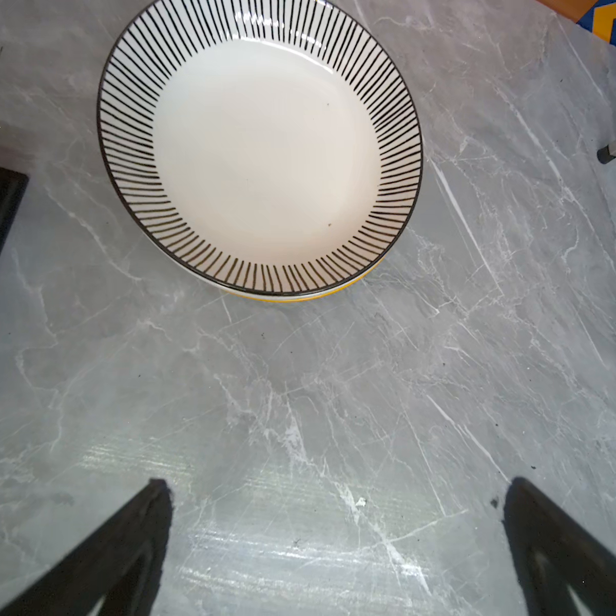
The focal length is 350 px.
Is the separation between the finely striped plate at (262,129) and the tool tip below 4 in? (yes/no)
no

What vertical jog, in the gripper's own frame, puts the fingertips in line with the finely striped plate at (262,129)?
3.1 in up

